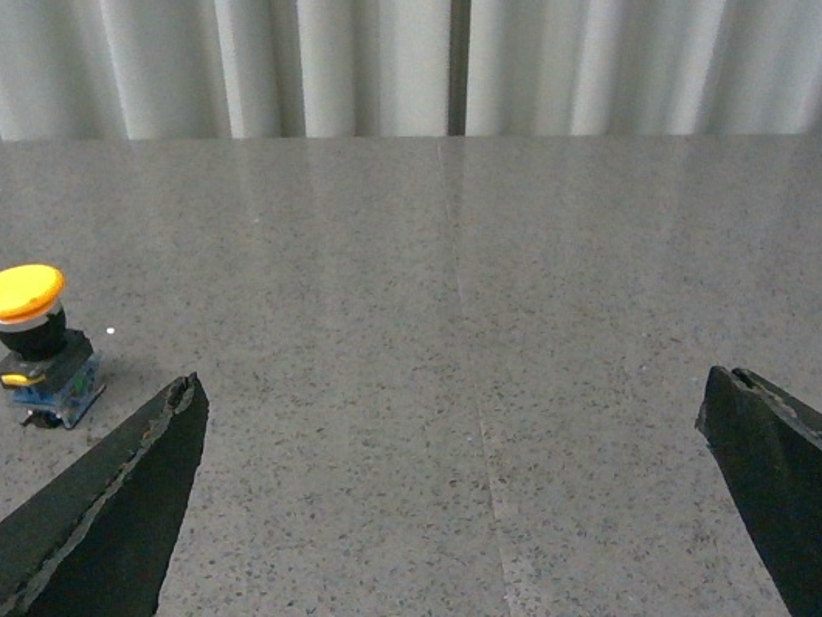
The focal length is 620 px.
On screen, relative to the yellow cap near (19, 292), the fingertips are lower.
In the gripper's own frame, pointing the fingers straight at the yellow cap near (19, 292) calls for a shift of 17.8 cm to the left and 8.8 cm down.
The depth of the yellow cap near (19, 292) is 28.2 cm.
